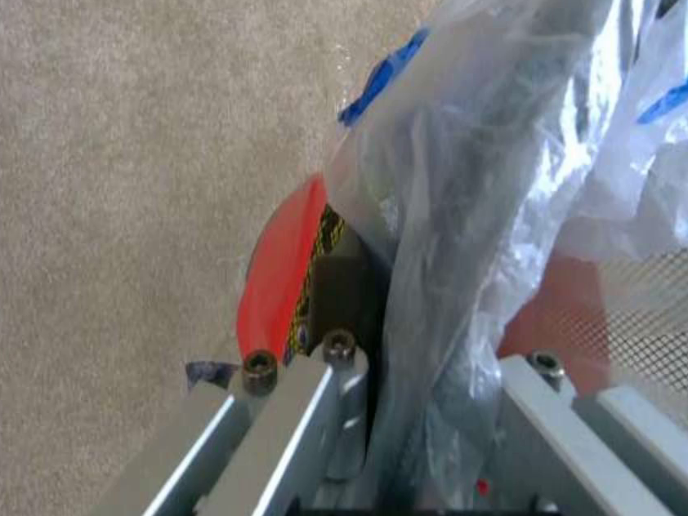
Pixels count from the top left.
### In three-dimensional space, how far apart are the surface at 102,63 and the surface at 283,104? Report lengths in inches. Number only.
7.9

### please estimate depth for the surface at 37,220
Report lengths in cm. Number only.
36.7

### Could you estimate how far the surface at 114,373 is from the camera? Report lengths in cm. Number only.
38.3

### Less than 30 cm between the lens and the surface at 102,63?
No

